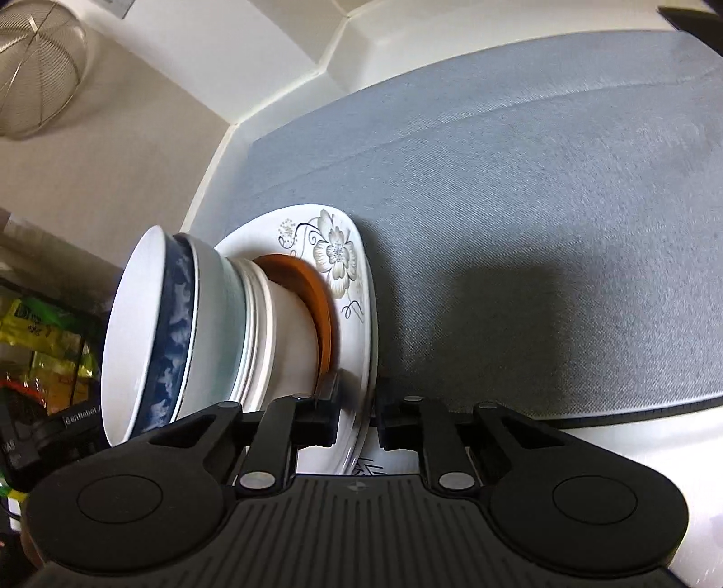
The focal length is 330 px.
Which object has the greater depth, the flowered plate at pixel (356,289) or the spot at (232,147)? I'd go with the spot at (232,147).
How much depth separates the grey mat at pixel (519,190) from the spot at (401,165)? It's 2.4 inches farther away.
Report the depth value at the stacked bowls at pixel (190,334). It's roughly 4.4 inches from the lens.
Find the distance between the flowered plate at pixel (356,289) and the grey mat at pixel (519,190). 4.6 inches or so.
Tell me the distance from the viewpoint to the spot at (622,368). Close to 4.6 inches.
